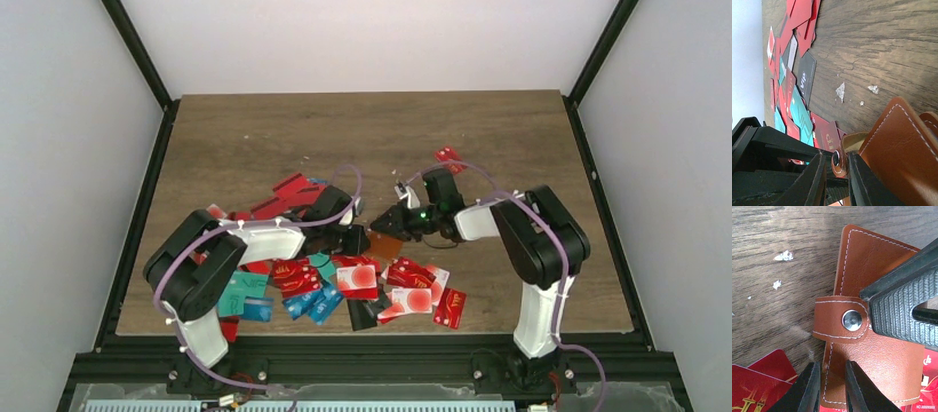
Prompt: Depth of the spot at column 750, row 374 from the viewer? A rough figure will do.
Response: 3 inches, roughly.

Prompt: What's the front-to-back distance from the snap strap at column 840, row 319 to the spot at column 817, row 339, relative to the camera? A rough figure will do.
Response: 1 inch, approximately.

Prompt: Camera-to-spot at column 906, row 342 range? A rough figure will do.
Response: It's about 4 inches away.

Prompt: Who's farther from the camera here, the spot at column 909, row 349 or the spot at column 901, row 333?
Response: The spot at column 909, row 349, by depth.

Prompt: Is the spot at column 817, row 309 in excess of 7 inches from the lens? Yes or no?
Response: No.

Prompt: So how far away from us is the spot at column 891, row 260 in this picture? A rough figure will do.
Response: It's 4 inches away.

